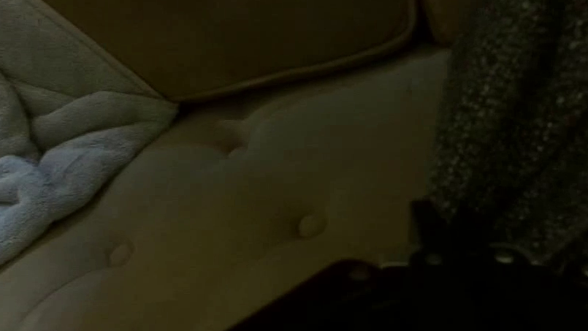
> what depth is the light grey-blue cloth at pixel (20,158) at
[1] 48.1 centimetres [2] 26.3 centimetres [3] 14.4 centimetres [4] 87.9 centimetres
[1]
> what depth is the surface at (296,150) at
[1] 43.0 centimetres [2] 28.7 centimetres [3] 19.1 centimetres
[1]
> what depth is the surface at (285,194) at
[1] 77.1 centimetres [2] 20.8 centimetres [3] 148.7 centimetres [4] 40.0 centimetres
[4]
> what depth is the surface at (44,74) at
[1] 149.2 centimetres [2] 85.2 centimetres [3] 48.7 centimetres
[3]
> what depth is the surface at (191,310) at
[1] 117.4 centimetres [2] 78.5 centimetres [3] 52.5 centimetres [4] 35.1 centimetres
[4]
